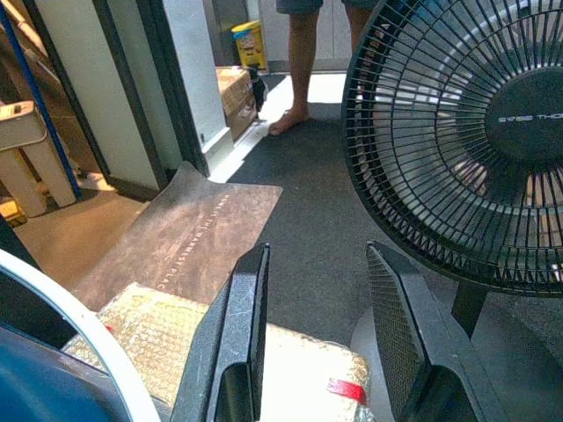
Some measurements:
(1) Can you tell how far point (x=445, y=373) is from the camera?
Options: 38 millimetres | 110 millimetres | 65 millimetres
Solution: 65 millimetres
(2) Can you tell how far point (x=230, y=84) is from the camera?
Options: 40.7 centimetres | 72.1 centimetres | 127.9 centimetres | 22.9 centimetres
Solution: 127.9 centimetres
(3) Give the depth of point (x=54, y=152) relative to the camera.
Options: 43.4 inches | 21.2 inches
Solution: 43.4 inches
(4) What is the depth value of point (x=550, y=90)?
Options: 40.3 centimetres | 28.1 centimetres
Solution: 28.1 centimetres
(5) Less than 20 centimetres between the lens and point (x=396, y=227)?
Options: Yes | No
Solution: No
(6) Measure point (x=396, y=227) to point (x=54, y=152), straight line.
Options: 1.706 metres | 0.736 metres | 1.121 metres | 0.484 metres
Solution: 1.121 metres
